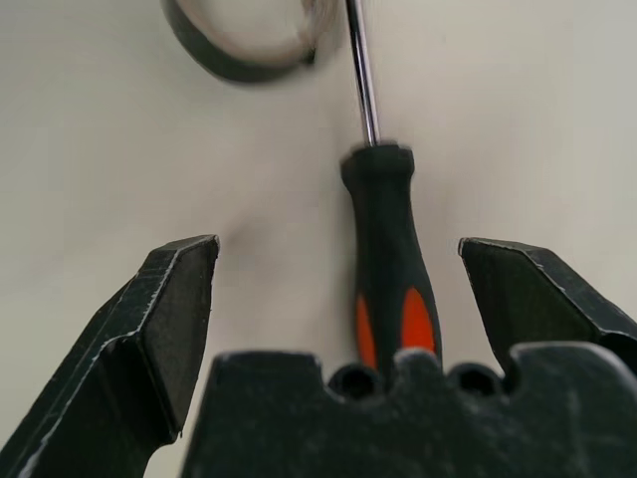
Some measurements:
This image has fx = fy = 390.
Query: From where this photo was taken, how far away is the spot at pixel (x=384, y=240)?
Result: 11.8 centimetres
Query: From where this photo was taken, how far away is the spot at pixel (x=326, y=198)?
Result: 12.8 centimetres
Query: From where this photo was taken, how far away is the spot at pixel (x=304, y=163)?
Result: 12.6 centimetres
Query: From where this photo was taken, how far away is the spot at pixel (x=321, y=327)?
Result: 12.7 centimetres
Query: From where this photo was taken, how far away is the spot at pixel (x=154, y=341)?
Result: 6.1 centimetres
Query: From where this photo was taken, how far away is the spot at pixel (x=275, y=263)?
Result: 12.2 centimetres
Query: The spot at pixel (x=355, y=268) — depth?
Result: 13.1 centimetres
